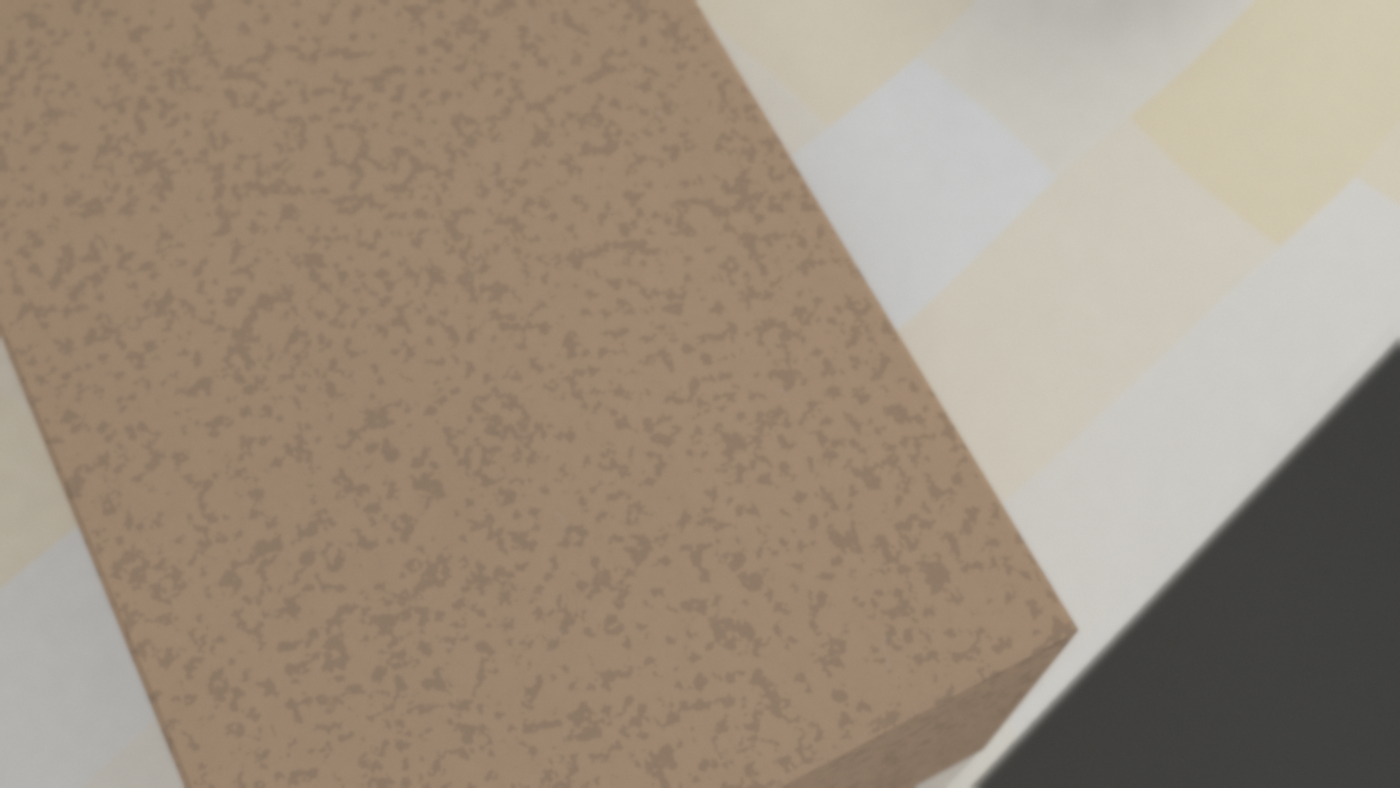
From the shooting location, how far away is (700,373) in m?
0.188

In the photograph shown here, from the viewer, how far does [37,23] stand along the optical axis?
203 mm

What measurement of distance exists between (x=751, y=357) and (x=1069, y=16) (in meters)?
0.119

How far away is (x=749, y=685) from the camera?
0.176 m

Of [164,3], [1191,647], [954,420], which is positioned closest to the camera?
[164,3]

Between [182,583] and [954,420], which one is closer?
[182,583]

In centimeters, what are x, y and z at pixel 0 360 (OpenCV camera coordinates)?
(-10.0, -0.5, 25.8)

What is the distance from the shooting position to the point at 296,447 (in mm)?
185

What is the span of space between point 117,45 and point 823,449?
92mm

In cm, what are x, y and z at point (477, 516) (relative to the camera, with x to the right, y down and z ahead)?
(-2.2, 1.2, 18.2)

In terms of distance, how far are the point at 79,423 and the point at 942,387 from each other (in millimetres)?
122

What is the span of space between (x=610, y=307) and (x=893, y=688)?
50 millimetres

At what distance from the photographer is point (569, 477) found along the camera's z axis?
0.602ft

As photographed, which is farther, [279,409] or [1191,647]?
[1191,647]

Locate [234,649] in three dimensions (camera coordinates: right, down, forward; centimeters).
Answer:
(-4.6, 2.5, 17.7)

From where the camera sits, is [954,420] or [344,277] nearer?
[344,277]

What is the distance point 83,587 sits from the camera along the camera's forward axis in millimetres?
245

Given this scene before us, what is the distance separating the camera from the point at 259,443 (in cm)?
18.5

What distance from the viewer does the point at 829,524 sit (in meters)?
0.182

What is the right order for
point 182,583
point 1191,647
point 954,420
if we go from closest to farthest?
1. point 182,583
2. point 954,420
3. point 1191,647

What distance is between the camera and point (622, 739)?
0.174 metres

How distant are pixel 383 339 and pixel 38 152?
1.77 inches
